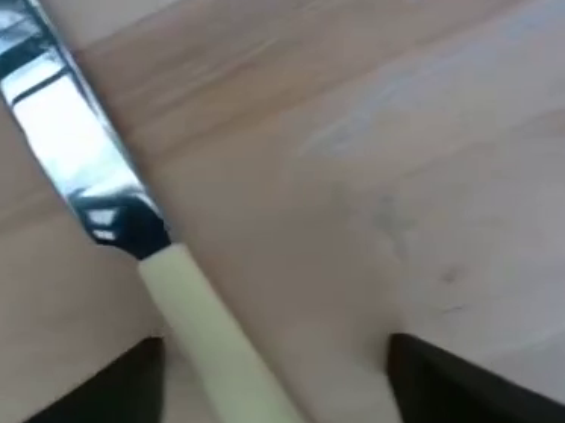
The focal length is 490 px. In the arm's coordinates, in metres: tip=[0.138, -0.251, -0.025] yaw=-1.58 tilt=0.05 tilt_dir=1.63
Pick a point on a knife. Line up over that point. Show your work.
Knife: pixel (171, 291)
Going straight down, the gripper lands at: (273, 351)
Offset right in the picture ≈ -0.020 m
Offset up in the picture ≈ 0.017 m
Picture right, in the arm's axes = (cos(yaw), sin(yaw)) = (cos(-1.58), sin(-1.58)) = (-0.009, -1.000)
Picture up, in the arm's axes = (-sin(yaw), cos(yaw)) = (1.000, -0.009)
Move = offset right × picture right + offset up × picture up = -0.020 × (-0.009, -1.000) + 0.017 × (1.000, -0.009) = (0.017, 0.020) m
New position = tip + move = (0.138, -0.251) + (0.017, 0.020) = (0.155, -0.231) m
Length of the move = √(0.017² + 0.020²) = 0.026 m
Lined up already (within 0.02 m)? 0.026 ≥ 0.02, so no
